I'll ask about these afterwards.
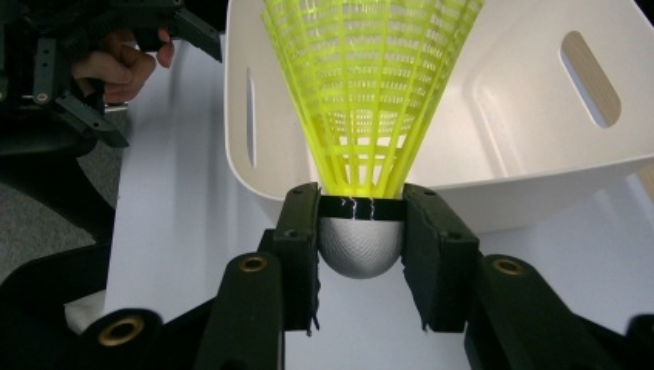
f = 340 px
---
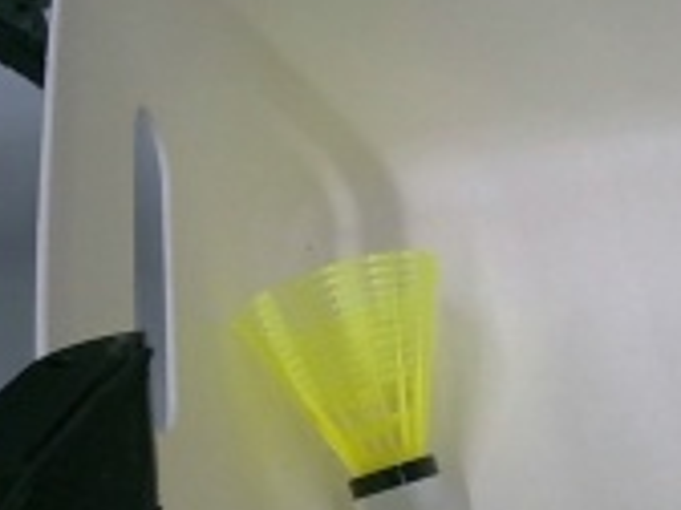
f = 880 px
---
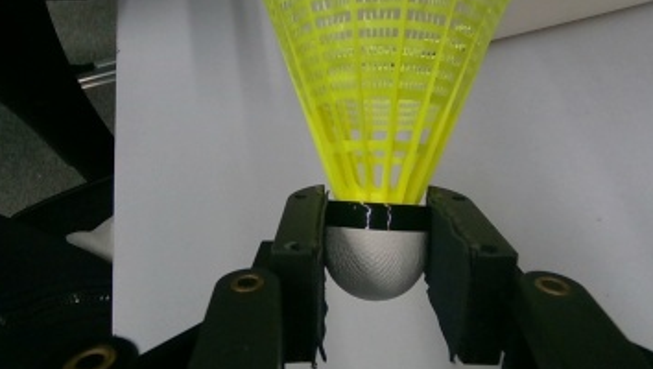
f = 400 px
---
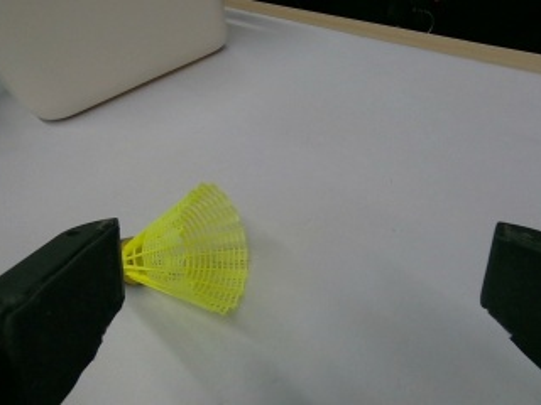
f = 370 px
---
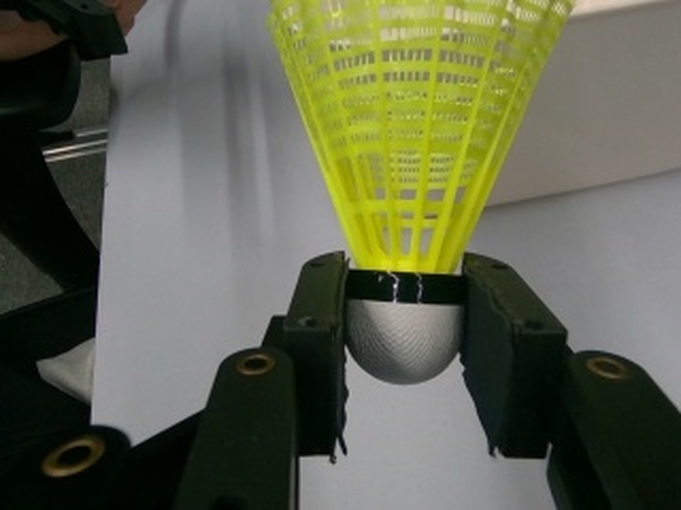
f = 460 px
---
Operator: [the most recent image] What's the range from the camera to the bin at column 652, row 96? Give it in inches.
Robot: About 8.1 inches
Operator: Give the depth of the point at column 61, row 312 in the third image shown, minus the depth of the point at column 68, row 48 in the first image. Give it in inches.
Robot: 1.6 inches
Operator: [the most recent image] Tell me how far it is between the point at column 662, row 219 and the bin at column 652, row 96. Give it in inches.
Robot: About 4.2 inches
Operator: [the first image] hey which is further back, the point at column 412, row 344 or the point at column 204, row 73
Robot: The point at column 204, row 73
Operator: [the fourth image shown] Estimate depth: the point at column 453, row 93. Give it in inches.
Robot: About 12.7 inches
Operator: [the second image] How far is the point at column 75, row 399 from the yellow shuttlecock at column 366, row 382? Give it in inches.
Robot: About 6.7 inches
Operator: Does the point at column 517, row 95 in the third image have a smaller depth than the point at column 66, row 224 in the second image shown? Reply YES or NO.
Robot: NO
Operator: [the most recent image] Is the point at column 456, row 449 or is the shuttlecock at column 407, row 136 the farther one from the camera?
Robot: The point at column 456, row 449
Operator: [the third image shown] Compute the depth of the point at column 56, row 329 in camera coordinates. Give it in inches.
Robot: About 10.2 inches
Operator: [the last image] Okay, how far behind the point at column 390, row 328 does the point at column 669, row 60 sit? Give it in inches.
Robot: About 3.8 inches
